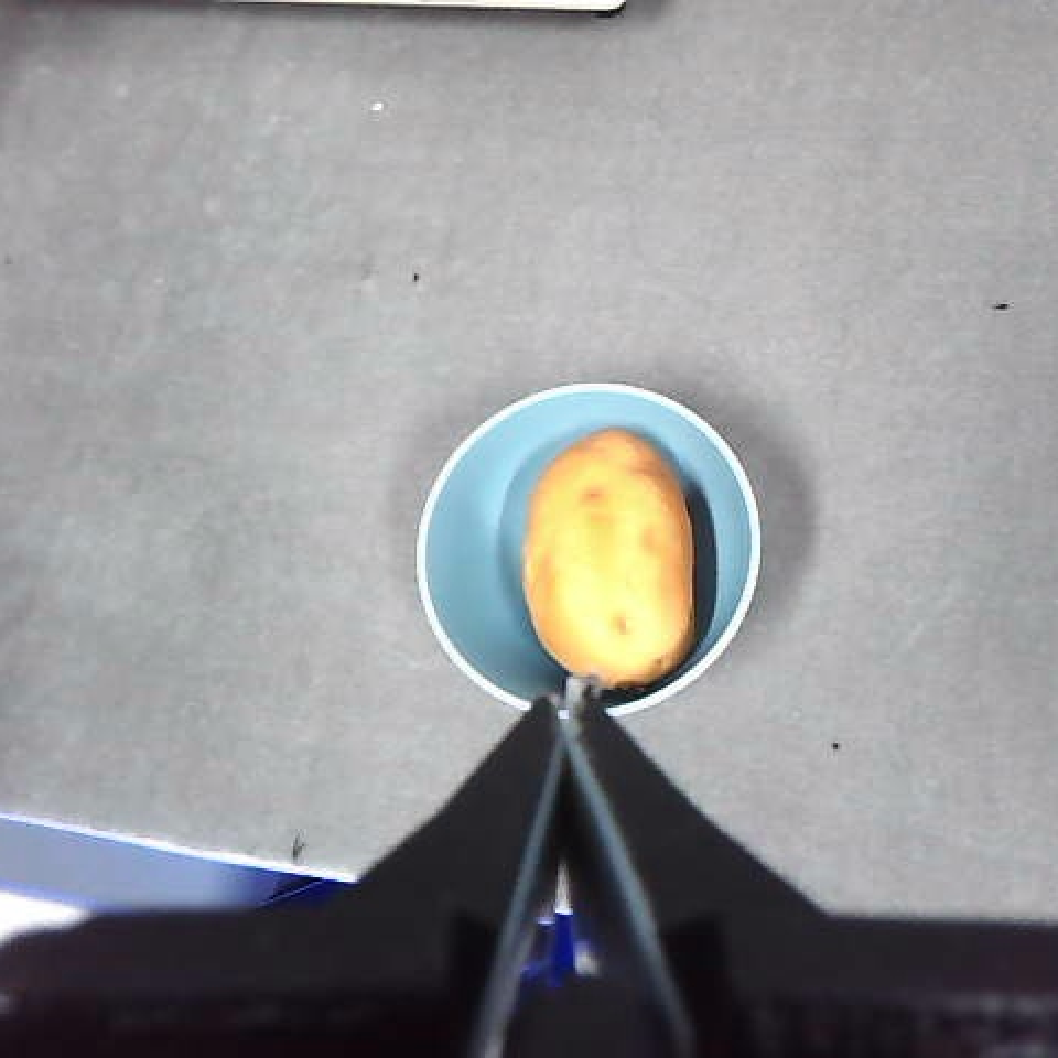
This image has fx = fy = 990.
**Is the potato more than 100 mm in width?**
no

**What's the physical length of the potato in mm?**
90 mm

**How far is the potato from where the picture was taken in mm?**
334 mm

